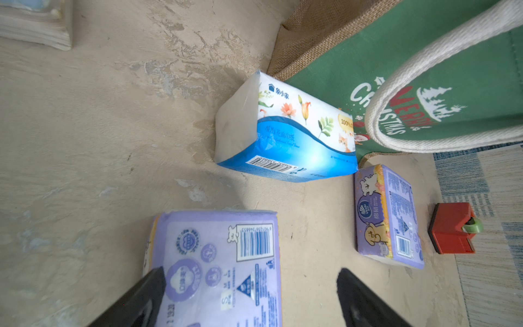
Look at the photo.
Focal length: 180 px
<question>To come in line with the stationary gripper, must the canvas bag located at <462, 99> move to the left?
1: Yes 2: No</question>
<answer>1</answer>
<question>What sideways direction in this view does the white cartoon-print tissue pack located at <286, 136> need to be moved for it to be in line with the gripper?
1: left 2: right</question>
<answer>1</answer>
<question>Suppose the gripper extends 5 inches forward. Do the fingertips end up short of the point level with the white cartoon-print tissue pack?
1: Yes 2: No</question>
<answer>2</answer>
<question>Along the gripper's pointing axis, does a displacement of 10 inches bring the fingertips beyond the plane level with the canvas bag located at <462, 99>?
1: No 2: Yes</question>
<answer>2</answer>
